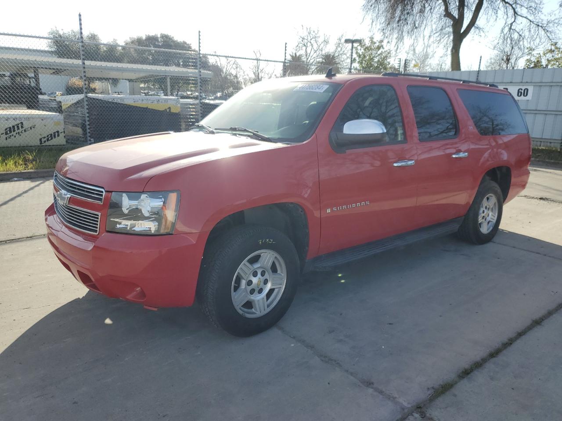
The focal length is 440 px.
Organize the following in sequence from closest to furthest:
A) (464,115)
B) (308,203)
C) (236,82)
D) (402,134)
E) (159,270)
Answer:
(159,270) → (308,203) → (402,134) → (464,115) → (236,82)

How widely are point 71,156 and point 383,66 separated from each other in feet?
101

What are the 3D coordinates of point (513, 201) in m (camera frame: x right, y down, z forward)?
(4.20, -0.17, 7.91)

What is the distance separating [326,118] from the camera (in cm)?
349

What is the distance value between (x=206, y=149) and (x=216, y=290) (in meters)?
1.02

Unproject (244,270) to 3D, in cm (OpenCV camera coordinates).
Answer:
(-26, 43, 309)

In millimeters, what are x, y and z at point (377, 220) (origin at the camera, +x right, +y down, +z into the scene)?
(863, 88, 3920)

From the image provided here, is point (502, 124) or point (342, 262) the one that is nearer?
point (342, 262)

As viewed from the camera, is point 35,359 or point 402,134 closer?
point 35,359

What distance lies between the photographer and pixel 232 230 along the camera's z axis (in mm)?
3047

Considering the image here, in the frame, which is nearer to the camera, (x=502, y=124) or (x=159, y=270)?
(x=159, y=270)

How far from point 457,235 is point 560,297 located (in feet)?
5.43

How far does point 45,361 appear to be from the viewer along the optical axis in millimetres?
2871

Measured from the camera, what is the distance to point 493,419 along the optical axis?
2430 mm

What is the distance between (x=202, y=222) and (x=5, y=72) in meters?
14.4

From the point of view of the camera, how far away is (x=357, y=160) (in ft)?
11.9

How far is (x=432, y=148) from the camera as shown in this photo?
14.1 feet

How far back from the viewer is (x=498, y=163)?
518cm

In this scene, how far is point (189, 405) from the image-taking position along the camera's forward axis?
8.20ft

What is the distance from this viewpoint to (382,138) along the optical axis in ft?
12.3

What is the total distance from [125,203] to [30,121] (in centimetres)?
1004

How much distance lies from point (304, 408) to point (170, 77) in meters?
19.3

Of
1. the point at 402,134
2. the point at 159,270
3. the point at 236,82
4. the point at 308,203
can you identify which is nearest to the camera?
the point at 159,270
